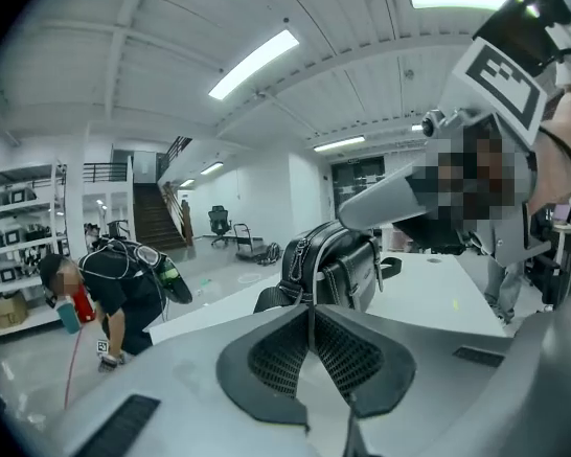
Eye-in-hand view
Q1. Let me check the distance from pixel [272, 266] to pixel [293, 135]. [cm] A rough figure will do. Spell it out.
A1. Three hundred seven centimetres.

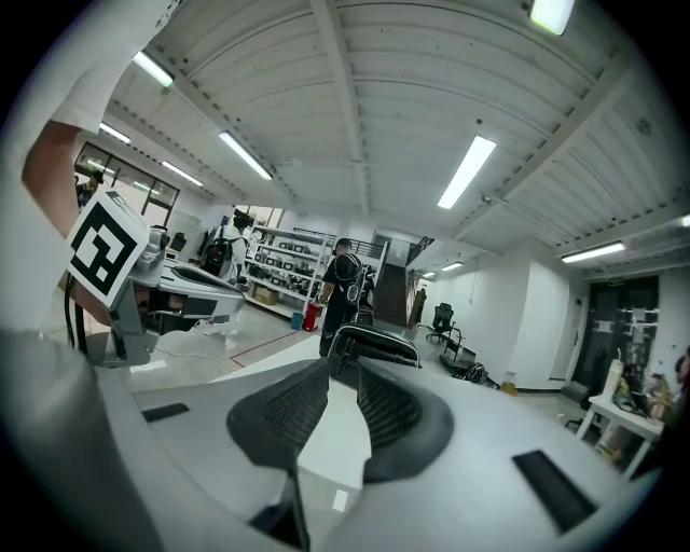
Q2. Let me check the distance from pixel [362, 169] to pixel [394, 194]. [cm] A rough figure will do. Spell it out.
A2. Ninety-two centimetres.

